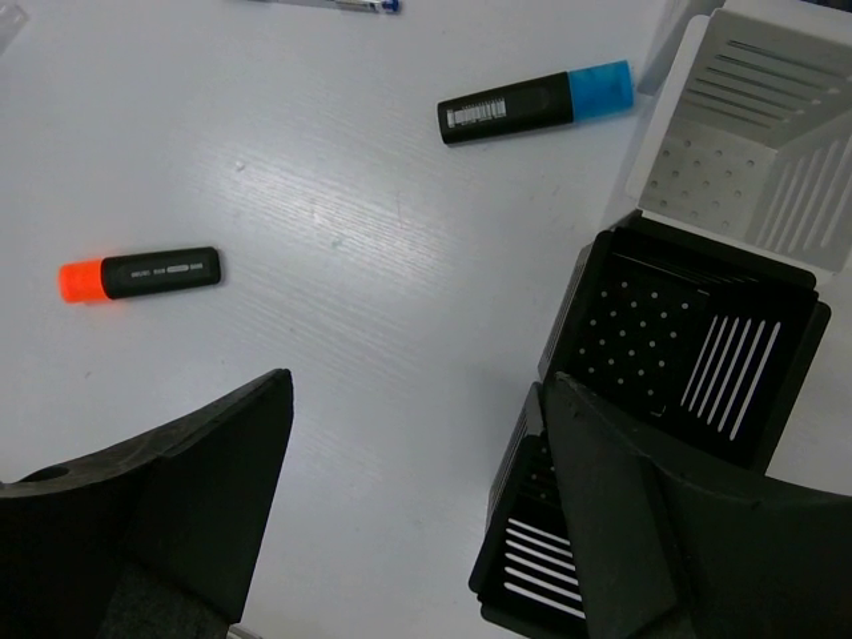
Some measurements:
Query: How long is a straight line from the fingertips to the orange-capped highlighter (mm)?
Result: Estimated at 251 millimetres.
